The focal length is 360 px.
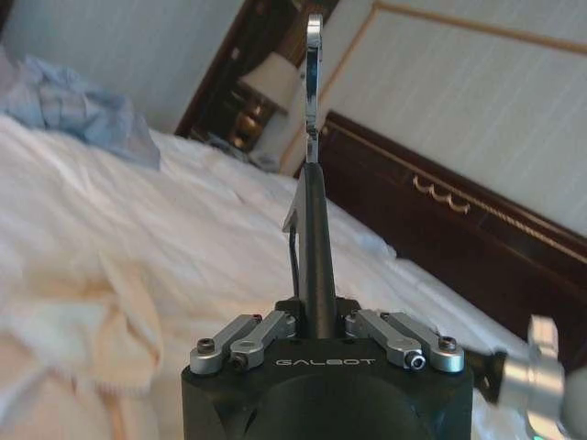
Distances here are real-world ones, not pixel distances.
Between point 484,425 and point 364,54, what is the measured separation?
2.376 m

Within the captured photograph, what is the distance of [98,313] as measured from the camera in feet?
1.012

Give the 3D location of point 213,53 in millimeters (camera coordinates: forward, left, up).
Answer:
(3575, 817, 1710)

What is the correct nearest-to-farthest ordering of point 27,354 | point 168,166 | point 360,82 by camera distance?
point 27,354
point 168,166
point 360,82

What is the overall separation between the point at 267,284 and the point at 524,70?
75.12 inches

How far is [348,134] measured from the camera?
236.1 centimetres

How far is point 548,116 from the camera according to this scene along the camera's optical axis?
175.6 centimetres

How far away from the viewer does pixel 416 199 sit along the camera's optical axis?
6.611 ft

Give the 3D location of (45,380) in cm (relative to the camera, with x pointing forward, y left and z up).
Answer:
(25.2, 17.6, -10.9)

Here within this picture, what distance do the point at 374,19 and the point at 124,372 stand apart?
2783 mm

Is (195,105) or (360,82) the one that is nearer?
(360,82)

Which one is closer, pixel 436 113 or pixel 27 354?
pixel 27 354

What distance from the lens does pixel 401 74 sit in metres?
2.281

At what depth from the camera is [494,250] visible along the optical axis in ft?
5.722

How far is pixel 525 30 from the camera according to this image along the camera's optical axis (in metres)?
1.900

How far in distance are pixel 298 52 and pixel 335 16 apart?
376 mm

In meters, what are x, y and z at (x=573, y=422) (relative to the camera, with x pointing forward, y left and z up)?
(0.374, -0.289, -0.204)

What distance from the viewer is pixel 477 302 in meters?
1.753

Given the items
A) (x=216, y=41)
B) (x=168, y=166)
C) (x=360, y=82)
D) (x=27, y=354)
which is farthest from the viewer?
(x=216, y=41)

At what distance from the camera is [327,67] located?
267.0 centimetres

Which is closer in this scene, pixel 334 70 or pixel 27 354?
pixel 27 354

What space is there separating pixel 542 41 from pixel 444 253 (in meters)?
1.194

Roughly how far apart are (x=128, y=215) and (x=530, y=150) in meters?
1.873
